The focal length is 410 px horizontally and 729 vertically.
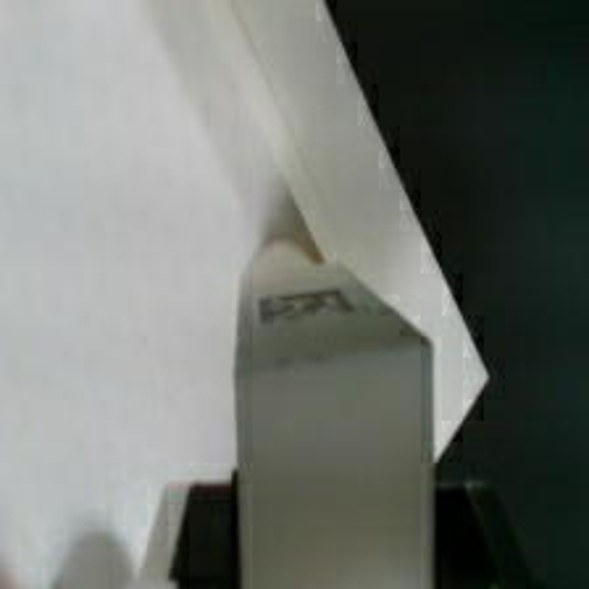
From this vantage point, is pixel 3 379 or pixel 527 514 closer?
pixel 3 379

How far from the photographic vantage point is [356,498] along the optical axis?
0.067 m

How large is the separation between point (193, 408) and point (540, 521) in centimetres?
14.5

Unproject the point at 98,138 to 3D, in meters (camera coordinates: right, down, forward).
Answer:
(-0.067, -0.029, 0.140)

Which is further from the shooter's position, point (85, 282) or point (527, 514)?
point (527, 514)

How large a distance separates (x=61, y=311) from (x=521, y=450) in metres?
0.179

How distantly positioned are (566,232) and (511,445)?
0.170ft

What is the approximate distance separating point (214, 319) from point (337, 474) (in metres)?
0.093

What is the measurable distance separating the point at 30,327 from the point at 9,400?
18mm

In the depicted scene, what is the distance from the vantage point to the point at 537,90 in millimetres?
155

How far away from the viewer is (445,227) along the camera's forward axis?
0.516 ft

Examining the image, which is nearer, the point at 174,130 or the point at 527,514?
the point at 174,130

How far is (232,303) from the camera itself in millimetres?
151

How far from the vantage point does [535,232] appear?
161mm

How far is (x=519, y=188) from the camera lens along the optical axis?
0.158m

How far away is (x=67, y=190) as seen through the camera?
14.2cm

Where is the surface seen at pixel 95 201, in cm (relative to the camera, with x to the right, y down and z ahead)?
(-6.9, -1.7, 14.3)

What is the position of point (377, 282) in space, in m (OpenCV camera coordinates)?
(0.024, -0.001, 0.129)

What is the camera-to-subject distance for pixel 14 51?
0.135 m

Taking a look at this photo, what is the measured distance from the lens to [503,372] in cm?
16.6
